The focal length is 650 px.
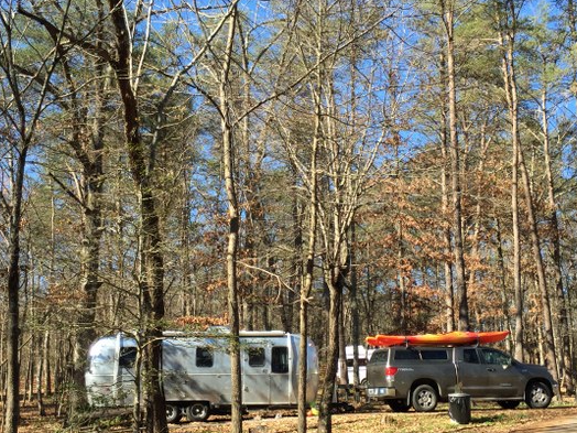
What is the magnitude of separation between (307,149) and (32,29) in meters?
6.95

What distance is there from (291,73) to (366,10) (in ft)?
5.38

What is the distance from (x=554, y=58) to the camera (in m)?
20.3

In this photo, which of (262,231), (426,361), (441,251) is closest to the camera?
(426,361)

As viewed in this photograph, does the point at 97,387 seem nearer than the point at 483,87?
Yes

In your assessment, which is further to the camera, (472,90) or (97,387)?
(472,90)

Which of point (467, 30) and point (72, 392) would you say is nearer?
point (72, 392)

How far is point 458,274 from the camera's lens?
18937mm

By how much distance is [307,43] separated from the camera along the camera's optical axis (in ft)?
35.2

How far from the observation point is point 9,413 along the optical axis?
6467 millimetres

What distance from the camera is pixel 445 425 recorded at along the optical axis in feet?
43.5

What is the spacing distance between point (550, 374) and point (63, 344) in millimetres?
14403

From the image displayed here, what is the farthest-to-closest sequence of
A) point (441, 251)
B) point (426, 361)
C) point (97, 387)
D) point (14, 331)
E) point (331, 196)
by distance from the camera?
point (441, 251)
point (426, 361)
point (331, 196)
point (97, 387)
point (14, 331)

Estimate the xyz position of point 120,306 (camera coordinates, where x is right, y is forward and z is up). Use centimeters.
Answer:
(-194, 753, -104)

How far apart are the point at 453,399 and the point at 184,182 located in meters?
7.39

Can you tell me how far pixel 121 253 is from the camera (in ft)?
25.0

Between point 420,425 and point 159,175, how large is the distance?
28.3ft

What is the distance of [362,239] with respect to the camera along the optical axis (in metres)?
21.1

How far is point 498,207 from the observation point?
24.9m

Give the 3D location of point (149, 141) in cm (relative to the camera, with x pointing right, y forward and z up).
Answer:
(-198, 928, 106)

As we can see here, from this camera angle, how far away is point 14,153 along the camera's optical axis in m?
9.77

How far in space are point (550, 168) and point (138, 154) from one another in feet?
64.8

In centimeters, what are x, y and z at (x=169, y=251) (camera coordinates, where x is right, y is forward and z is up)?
(-142, 775, -42)
